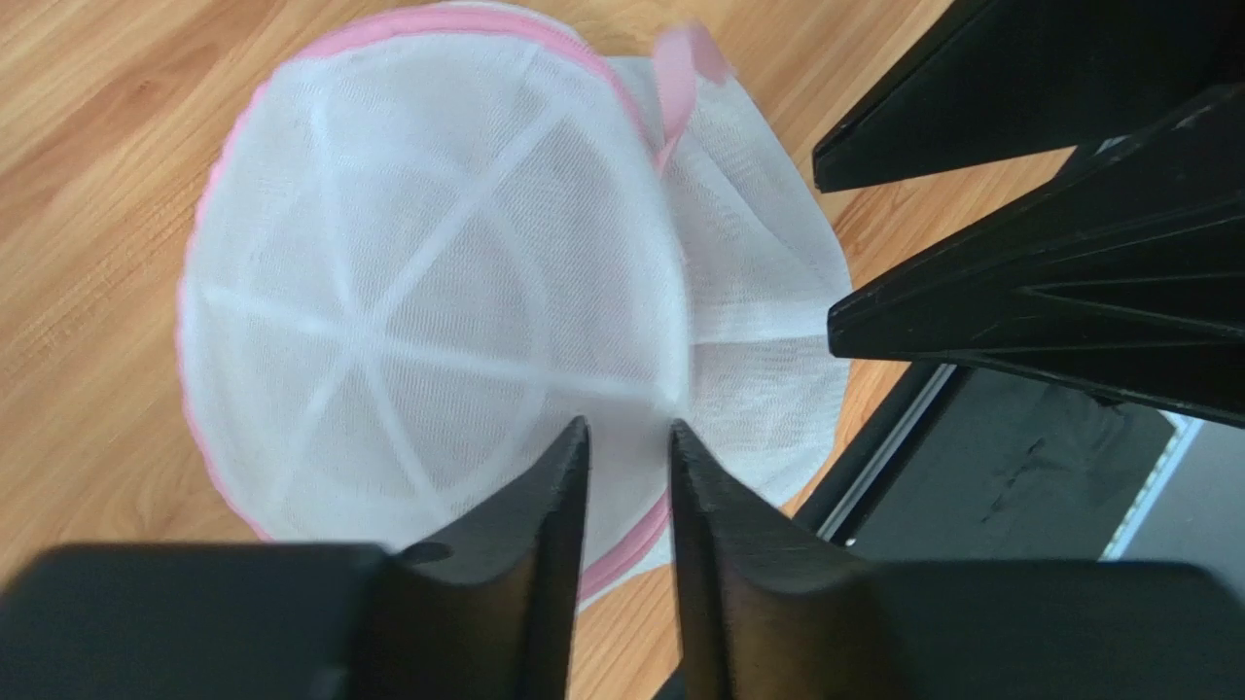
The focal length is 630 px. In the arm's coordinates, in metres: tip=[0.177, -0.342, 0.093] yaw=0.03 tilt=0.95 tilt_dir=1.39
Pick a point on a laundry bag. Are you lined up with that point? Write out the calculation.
Laundry bag: pixel (512, 249)
Where the gripper would land if it went straight down: (628, 436)
Error right in the image ≈ -0.028 m
Error up in the image ≈ 0.044 m
Image right, in the arm's axes = (cos(yaw), sin(yaw)) = (cos(0.03), sin(0.03)) = (1.000, 0.030)
Image up, in the arm's axes = (-sin(yaw), cos(yaw)) = (-0.030, 1.000)
Move = error right × image right + error up × image up = -0.028 × (1.000, 0.030) + 0.044 × (-0.030, 1.000) = (-0.029, 0.043) m
Target = tip + move = (0.177, -0.342) + (-0.029, 0.043) = (0.148, -0.299) m
Length of the move = √((-0.029)² + 0.043²) = 0.052 m
Lined up (within 0.02 m)? 0.052 ≥ 0.02, so no
